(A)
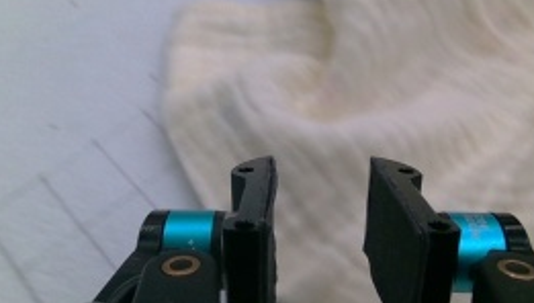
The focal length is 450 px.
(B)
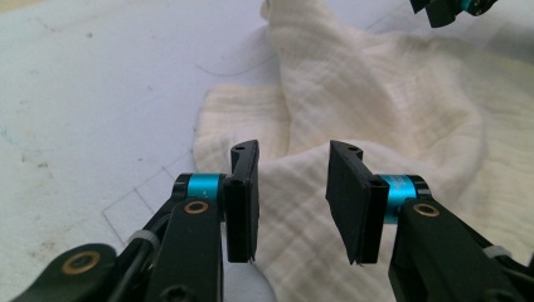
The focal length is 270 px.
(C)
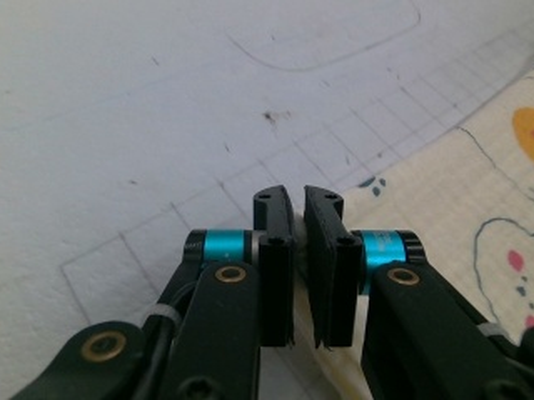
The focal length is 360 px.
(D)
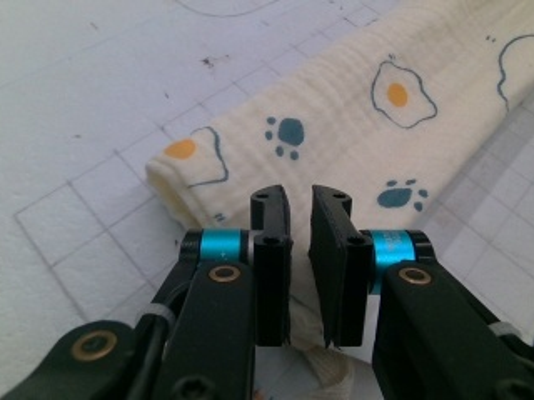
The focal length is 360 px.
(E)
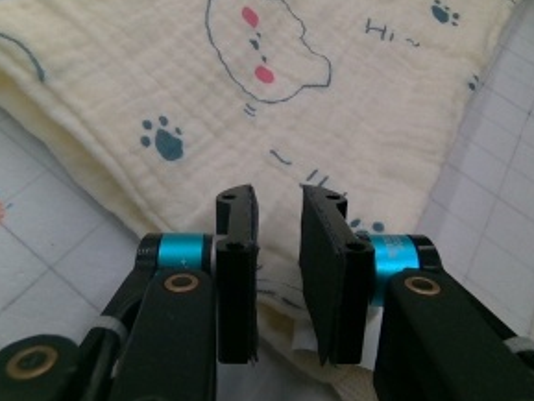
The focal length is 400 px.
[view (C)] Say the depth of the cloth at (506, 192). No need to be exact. The cloth at (506, 192) lies at roughly 167 mm from the camera.
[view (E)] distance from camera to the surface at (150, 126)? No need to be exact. In camera coordinates, the surface at (150, 126) has a depth of 113 mm.
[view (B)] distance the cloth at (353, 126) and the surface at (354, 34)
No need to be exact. The 3D distance between the cloth at (353, 126) and the surface at (354, 34) comes to 123 mm.
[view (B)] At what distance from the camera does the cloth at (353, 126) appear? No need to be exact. The distance from the camera to the cloth at (353, 126) comes out to 181 mm.
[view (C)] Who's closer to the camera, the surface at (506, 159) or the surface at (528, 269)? Between the surface at (506, 159) and the surface at (528, 269), the one that comes first in depth is the surface at (528, 269).
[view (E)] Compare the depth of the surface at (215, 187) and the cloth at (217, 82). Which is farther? For the surface at (215, 187) versus the cloth at (217, 82), the deeper object is the cloth at (217, 82).
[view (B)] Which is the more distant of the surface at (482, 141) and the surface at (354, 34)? Of the surface at (482, 141) and the surface at (354, 34), the one farther from the camera is the surface at (354, 34).
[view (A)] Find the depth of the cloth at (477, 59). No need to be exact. The depth of the cloth at (477, 59) is 179 mm.
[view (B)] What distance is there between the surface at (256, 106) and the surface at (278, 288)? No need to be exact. The distance separating the surface at (256, 106) and the surface at (278, 288) is roughly 121 mm.
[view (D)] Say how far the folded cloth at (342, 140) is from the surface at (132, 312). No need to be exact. The segment joining the folded cloth at (342, 140) and the surface at (132, 312) has a length of 87 mm.
